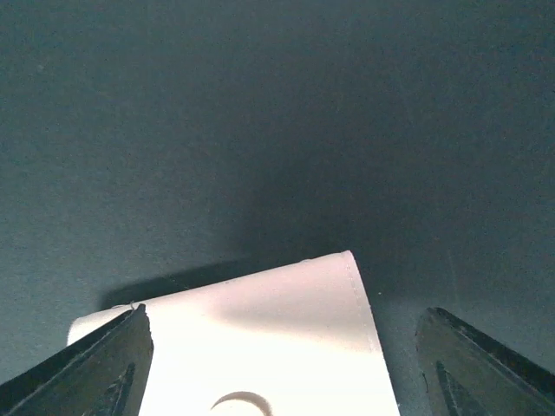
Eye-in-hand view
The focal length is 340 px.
nearest pick (the spot at pixel <21, 295>, the spot at pixel <433, 328>): the spot at pixel <433, 328>
camera depth of the spot at pixel <539, 211>: 126 mm
3D dist the spot at pixel <277, 30> to the spot at pixel <427, 400>: 155 mm
the spot at pixel <203, 231> distance from lens: 135 mm
camera depth of the spot at pixel <427, 400>: 128 mm
the spot at pixel <294, 369> distance from lens: 110 mm
the spot at pixel <277, 30> depth: 134 mm
